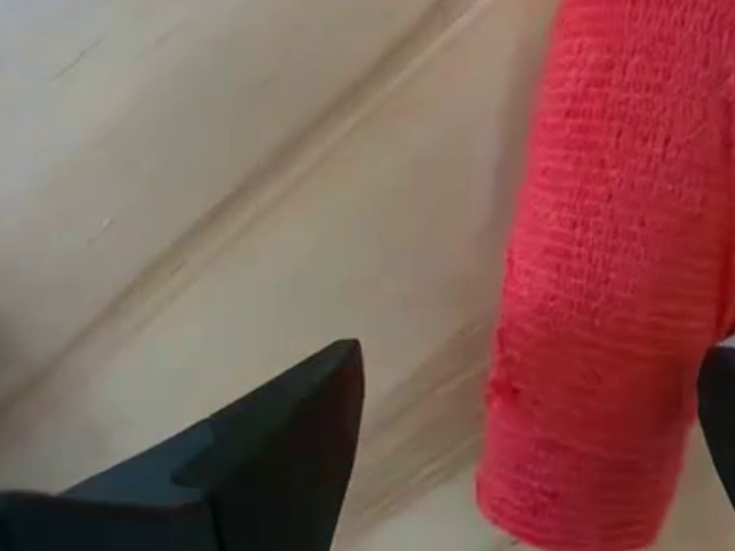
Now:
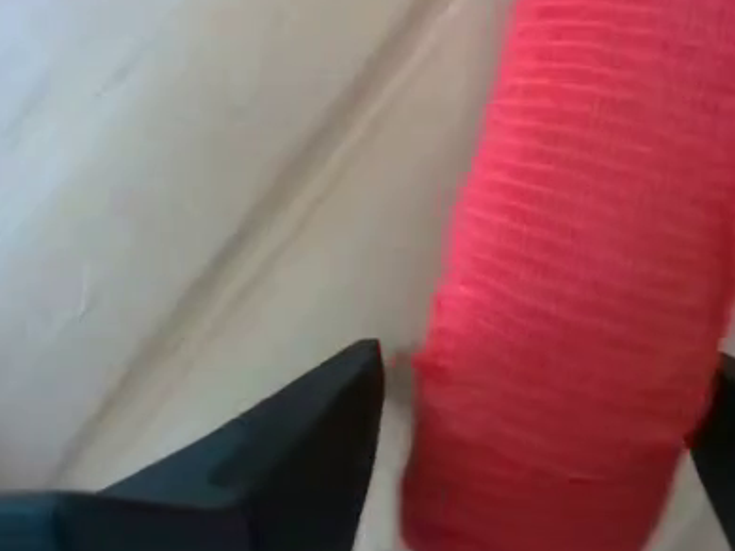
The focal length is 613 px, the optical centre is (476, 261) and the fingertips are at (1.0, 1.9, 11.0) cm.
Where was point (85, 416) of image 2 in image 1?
[90, 315]
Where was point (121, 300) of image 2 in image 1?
[137, 224]
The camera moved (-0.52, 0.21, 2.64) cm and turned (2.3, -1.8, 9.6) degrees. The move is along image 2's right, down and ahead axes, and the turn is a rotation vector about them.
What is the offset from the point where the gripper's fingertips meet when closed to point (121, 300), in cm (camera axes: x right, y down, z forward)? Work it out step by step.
Match in image 1: (137, 224)
Lens distortion: small
Corrected for the turn = (137, 224) rotated by (-2.3, 1.8, -9.6) degrees = (162, 303)
Shift in x = 162 - 121 = 41 px
Pixels from centre = 162 - 476 = -314 px
Depth = (focal length · move right - pixels from centre · move ahead) / shift = (613 · (-0.52) - (-314) · 2.64) / 41 = (-318.76 - (-828.96)) / 41 = 510.2 / 41 = 12.4 cm
Right of the camera = (x - centre x) · depth / focal length = (121 - 476) · 12.4 / 613 = -7.2 cm
Down from the camera = (y - centre y) · depth / focal length = (300 - 261) · 12.4 / 613 = 0.8 cm
From the fingertips = (right, down, depth) - fingertips = (-7.2, 0.8, 12.4) - (1.0, 1.9, 11.0) = (-8.2, -1.1, 1.4) cm
Between the fingers? no
